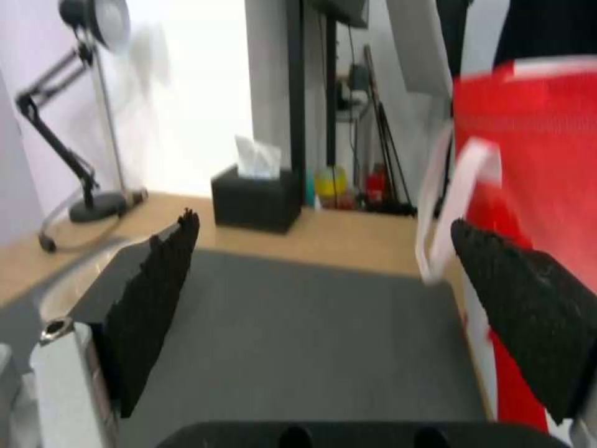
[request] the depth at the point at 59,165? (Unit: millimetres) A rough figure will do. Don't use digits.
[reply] one thousand eighty-nine millimetres
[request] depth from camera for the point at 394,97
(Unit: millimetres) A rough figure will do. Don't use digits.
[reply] two thousand seven hundred twenty millimetres
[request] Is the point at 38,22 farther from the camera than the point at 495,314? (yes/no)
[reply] yes
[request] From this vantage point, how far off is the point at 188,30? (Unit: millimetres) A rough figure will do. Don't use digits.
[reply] eight hundred forty millimetres
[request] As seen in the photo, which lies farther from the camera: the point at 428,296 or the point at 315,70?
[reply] the point at 315,70
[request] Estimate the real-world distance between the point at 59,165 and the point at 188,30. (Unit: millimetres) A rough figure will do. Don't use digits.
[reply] six hundred sixty-two millimetres
